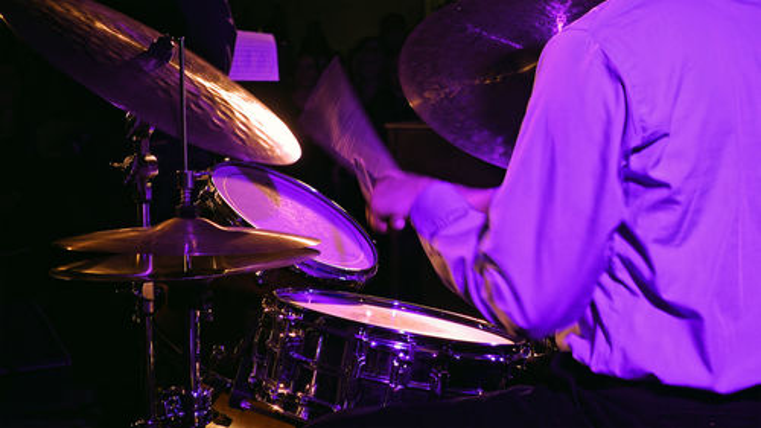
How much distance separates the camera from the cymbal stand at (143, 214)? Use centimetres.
155 cm
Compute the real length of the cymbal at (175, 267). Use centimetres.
38 cm
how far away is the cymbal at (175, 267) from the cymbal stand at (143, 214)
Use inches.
7 in
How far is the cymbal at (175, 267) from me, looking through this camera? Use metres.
1.41 m
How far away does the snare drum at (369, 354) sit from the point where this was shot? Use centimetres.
141 cm
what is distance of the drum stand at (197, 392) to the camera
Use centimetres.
149 cm
